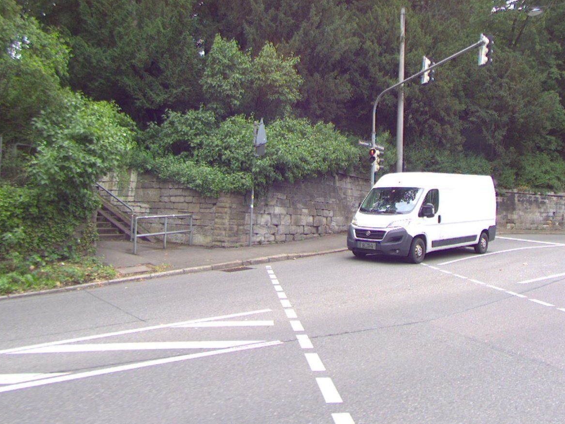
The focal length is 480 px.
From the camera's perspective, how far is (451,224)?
46.0 ft

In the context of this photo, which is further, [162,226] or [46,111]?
[162,226]

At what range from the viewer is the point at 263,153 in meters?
14.7

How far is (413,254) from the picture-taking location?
13831 millimetres

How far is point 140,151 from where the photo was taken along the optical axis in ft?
49.6

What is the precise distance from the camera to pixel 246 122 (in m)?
15.0

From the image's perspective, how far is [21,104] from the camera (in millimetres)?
12412

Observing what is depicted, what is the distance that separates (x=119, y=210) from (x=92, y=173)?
4.88m

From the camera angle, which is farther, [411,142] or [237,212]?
[411,142]

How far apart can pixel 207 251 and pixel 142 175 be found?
4.15 metres

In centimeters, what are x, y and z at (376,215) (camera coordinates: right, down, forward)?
(261, 9, 1333)

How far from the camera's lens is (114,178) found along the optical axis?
15.8 m

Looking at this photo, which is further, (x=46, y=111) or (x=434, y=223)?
(x=434, y=223)

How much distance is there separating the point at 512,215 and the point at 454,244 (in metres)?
13.3

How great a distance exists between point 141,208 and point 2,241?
5.64m

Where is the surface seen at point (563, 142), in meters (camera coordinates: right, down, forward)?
(19.34, -4.63, 33.05)

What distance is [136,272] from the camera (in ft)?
33.0

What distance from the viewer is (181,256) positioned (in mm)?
11735

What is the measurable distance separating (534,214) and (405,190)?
56.7 ft

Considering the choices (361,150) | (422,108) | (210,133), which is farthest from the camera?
(422,108)

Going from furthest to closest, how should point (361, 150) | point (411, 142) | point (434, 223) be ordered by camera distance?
point (411, 142) → point (361, 150) → point (434, 223)

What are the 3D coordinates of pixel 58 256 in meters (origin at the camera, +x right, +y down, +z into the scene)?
(-4.96, 0.95, 10.45)

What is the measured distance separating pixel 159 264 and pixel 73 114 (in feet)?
12.1
